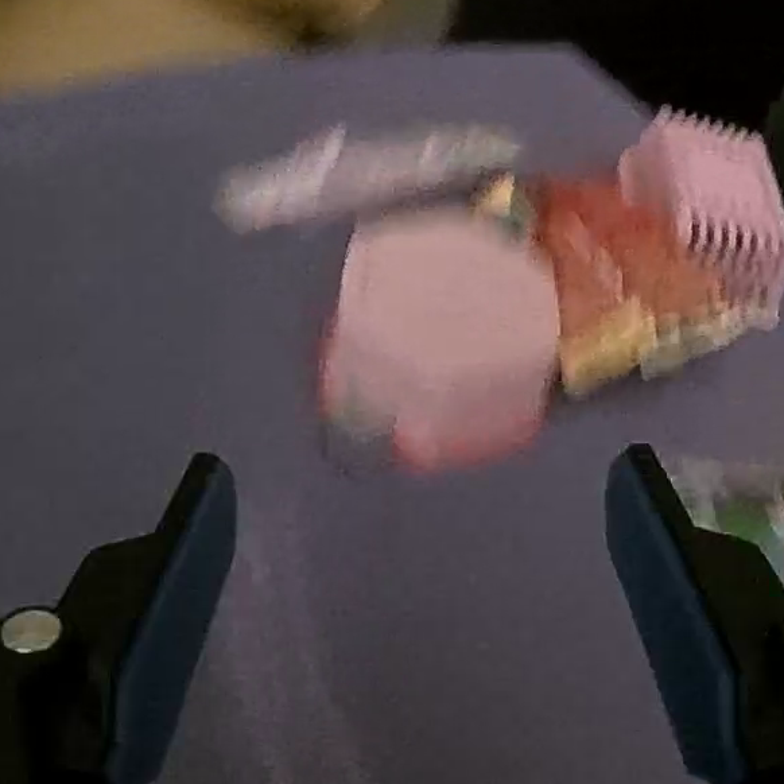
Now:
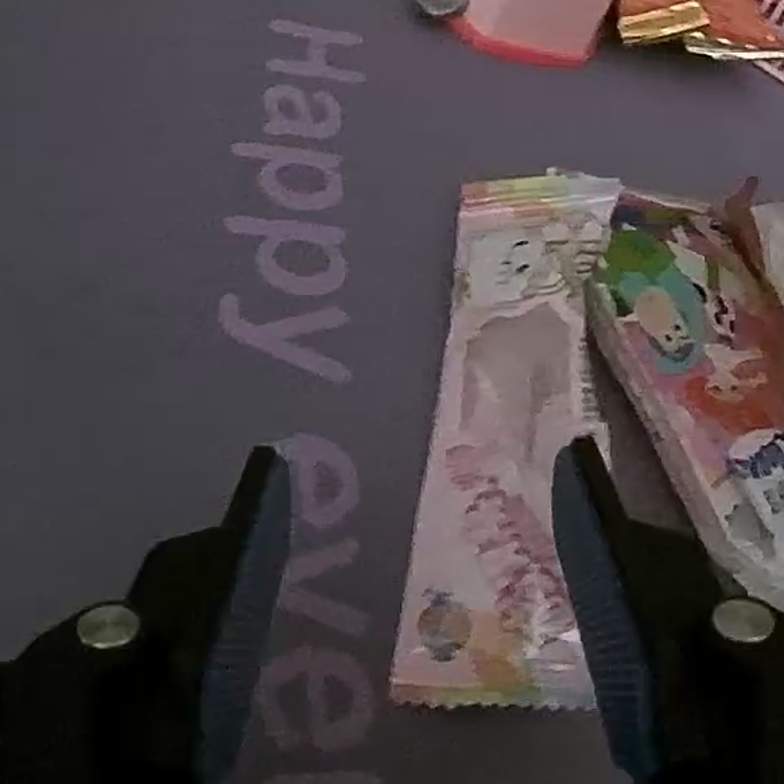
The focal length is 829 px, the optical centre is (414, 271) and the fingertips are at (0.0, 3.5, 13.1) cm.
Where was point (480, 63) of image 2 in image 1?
[433, 497]
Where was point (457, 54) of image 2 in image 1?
[404, 494]
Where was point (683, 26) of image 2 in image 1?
[629, 340]
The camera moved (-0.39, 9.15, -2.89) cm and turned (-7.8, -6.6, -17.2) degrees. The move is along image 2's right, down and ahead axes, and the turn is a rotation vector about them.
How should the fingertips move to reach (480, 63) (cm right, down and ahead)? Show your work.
Same point in image 1: (433, 497)
Lens distortion: small
Corrected for the turn = (433, 497) rotated by (7.8, 6.6, 17.2) degrees = (476, 391)
Shift in y = 391 - 63 = 328 px
Pixels from centre = 391 - 271 = 120 px
Depth = (focal length * move down - pixels from centre * move ahead) / shift = (829 * 9.15 - 120 * (-2.89)) / 328 = (7585.35 - (-346.8)) / 328 = 7932.15 / 328 = 24.2 cm
Right of the camera = (x - centre x) * depth / focal length = (480 - 414) * 24.2 / 829 = 1.9 cm
Down from the camera = (y - centre y) * depth / focal length = (63 - 271) * 24.2 / 829 = -6.1 cm
From the fingertips = (right, down, depth) - fingertips = (1.9, -6.1, 24.2) - (0.0, 3.5, 13.1) = (1.9, -9.6, 11.1) cm
Would the fingertips close on that exact spot? no
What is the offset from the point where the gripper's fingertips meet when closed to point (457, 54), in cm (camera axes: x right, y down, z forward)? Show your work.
Same point in image 1: (404, 494)
Lens distortion: small
Corrected for the turn = (404, 494) rotated by (7.8, 6.6, 17.2) degrees = (450, 380)
Shift in y = 380 - 54 = 326 px
Pixels from centre = 380 - 271 = 109 px
Depth = (focal length * move down - pixels from centre * move ahead) / shift = (829 * 9.15 - 109 * (-2.89)) / 326 = (7585.35 - (-315.01)) / 326 = 7900.36 / 326 = 24.2 cm
Right of the camera ~ 1.3 cm
Down from the camera ~ -6.5 cm
From the fingertips = (right, down, depth) - fingertips = (1.3, -6.5, 24.2) - (0.0, 3.5, 13.1) = (1.3, -10.0, 11.1) cm
Would the fingertips close on that exact spot? no
